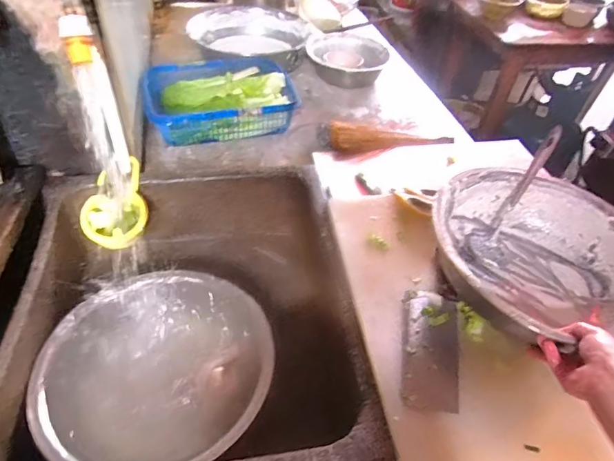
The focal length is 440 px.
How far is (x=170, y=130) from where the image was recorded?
3.167ft

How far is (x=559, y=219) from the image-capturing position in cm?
74.9

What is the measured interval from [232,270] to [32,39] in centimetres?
55.1

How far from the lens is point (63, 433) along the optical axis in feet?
1.885

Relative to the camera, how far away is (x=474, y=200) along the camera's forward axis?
757mm

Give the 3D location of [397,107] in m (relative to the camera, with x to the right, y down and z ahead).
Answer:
(0.258, -0.353, 1.250)

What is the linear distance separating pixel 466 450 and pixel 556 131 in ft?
1.739

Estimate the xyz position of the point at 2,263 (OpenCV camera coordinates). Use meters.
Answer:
(-0.450, 0.049, 0.645)

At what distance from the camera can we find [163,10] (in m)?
1.561

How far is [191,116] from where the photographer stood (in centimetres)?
95.8

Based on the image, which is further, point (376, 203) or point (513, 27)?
point (513, 27)

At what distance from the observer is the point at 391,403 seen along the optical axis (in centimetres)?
54.1

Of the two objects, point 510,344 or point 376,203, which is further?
point 376,203

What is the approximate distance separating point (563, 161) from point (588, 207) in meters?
1.262

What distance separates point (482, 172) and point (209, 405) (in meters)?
0.566

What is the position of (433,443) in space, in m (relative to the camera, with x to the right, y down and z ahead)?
(0.148, 0.249, 0.511)

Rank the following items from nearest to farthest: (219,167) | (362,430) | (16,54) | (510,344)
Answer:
(362,430) → (510,344) → (16,54) → (219,167)

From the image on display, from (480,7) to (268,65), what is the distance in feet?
3.339

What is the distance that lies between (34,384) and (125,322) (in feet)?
0.464

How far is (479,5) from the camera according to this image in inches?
65.27

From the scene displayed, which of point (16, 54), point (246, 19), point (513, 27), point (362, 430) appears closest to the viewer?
point (362, 430)

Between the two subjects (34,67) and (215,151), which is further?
(215,151)

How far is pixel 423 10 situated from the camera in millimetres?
2329
